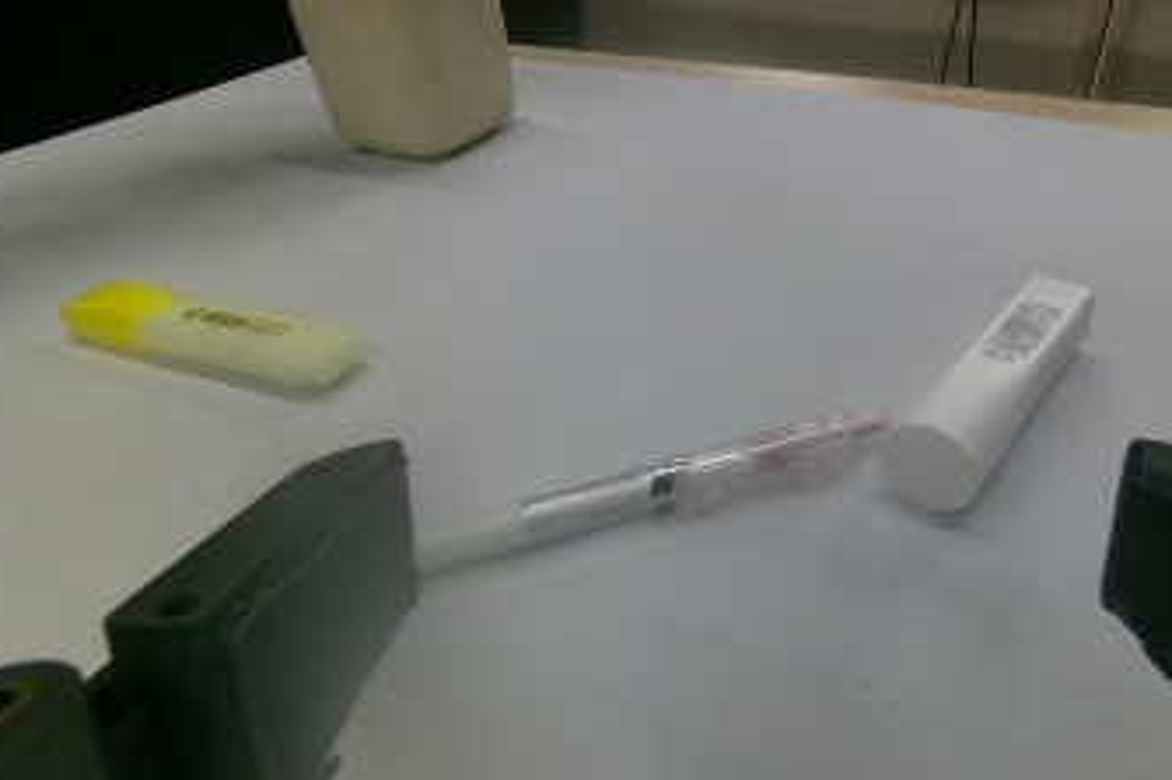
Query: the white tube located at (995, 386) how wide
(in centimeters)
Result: 2.4cm
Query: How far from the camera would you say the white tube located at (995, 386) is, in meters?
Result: 0.186m
